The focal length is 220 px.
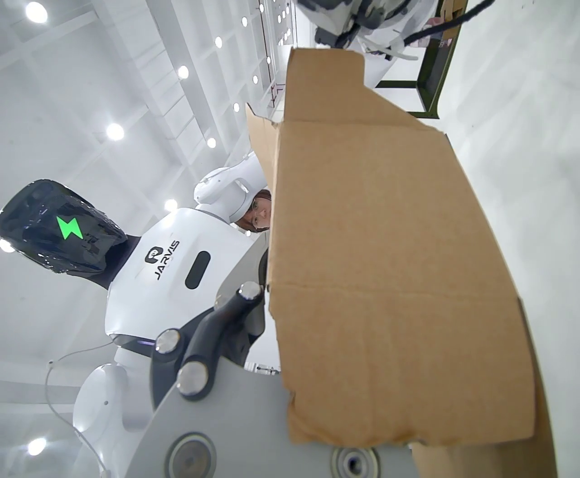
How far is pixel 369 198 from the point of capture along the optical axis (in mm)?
77

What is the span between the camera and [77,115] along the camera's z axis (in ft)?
10.54

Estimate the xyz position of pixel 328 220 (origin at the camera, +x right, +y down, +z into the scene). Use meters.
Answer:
(0.015, -0.002, 0.072)

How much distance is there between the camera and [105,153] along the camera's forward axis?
11.889 feet

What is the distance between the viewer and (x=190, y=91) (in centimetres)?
467.8

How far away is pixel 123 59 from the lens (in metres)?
3.54

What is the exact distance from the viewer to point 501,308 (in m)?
0.06

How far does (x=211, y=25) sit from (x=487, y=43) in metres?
6.31

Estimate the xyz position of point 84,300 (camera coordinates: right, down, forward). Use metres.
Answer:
(-3.160, 1.208, 3.253)

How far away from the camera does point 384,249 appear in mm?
67

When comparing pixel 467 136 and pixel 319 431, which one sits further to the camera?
pixel 467 136

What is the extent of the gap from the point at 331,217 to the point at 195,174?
545.4 cm

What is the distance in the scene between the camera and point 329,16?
0.419 feet

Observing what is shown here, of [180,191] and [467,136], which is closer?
[467,136]

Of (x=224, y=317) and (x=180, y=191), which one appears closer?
(x=224, y=317)

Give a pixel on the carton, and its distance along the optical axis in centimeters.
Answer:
(385, 270), 6.3 centimeters

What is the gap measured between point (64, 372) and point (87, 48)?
5219 millimetres

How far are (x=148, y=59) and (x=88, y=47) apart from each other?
3.201ft
